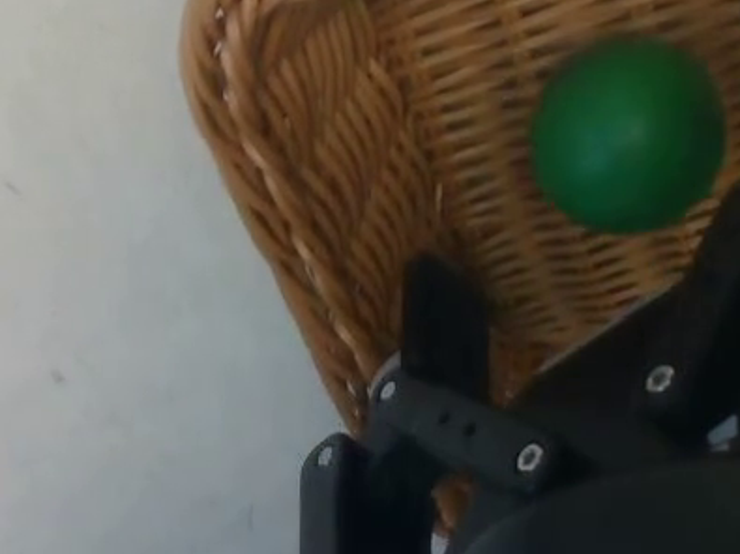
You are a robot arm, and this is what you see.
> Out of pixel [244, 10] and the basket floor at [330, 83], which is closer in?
pixel [244, 10]
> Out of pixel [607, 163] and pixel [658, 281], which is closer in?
pixel [607, 163]
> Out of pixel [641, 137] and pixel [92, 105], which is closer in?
pixel [641, 137]
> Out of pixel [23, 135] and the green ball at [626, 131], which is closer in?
green ball at [626, 131]
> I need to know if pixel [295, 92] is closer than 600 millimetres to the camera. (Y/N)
Y
